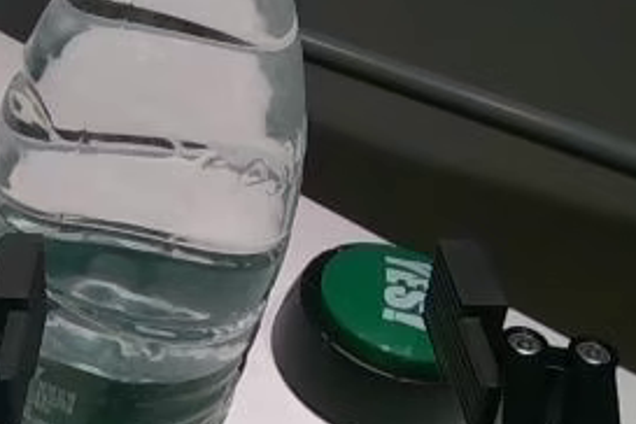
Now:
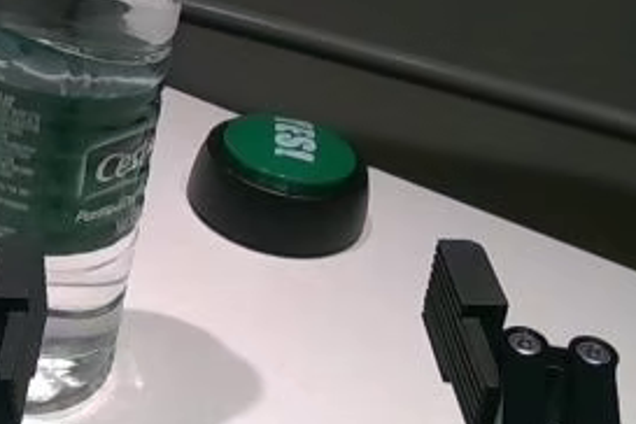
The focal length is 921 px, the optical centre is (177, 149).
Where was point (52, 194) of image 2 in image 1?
out of view
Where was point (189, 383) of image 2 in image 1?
out of view
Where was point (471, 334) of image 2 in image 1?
on the gripper
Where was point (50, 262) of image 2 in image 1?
out of view
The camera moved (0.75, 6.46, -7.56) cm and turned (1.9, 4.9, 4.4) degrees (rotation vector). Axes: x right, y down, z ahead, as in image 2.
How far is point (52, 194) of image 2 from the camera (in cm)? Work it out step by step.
In image 1: out of view, so can't triangulate
Estimated depth: about 25.9 cm
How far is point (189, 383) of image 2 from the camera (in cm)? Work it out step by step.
In image 1: out of view, so can't triangulate
Estimated depth: about 33.2 cm
